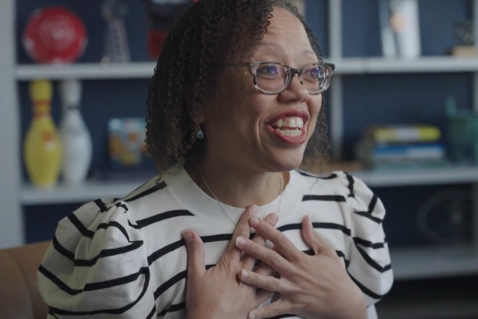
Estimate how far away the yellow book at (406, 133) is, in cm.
286.1
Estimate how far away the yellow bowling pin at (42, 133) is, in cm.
251.2
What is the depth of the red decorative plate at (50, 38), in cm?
255.9
